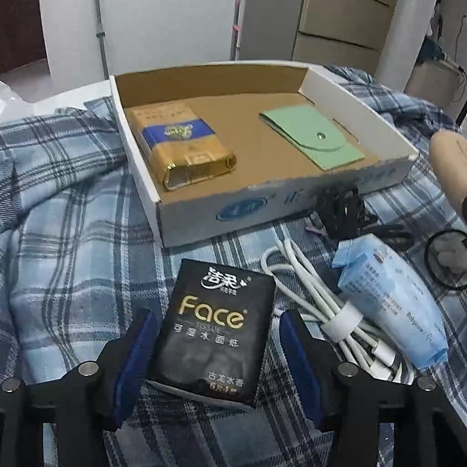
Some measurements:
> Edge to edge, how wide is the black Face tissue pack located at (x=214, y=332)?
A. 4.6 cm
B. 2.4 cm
A. 4.6 cm
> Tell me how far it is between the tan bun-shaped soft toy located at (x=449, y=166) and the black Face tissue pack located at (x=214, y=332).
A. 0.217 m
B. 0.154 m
B. 0.154 m
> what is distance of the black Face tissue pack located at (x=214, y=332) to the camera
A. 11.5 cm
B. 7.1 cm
A. 11.5 cm
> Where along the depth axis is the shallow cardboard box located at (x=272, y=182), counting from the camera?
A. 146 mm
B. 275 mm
A. 146 mm
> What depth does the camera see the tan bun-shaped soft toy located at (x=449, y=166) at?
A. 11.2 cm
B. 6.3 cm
A. 11.2 cm
